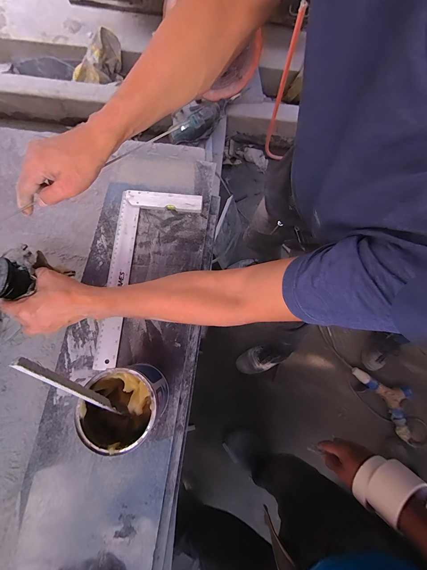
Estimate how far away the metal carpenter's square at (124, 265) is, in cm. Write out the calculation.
Edge pixels: (143, 190), (113, 368)
Real size ≈ 34.1 cm
Apparent size = √((143 − 113)² + (368 − 190)²) = 181 px
Focal length ≈ 250 px
Depth = focal length × real size ÷ apparent size = 250 × 34.1 ÷ 181 = 47.1 cm
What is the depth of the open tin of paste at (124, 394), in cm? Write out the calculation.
Edge pixels: (75, 410), (165, 409)
Real size ≈ 13.4 cm
Apparent size = √((165 − 75)² + (410 − 409)²) = 90 px
Depth = focal length × real size ÷ apparent size = 250 × 13.4 ÷ 90 = 37.2 cm
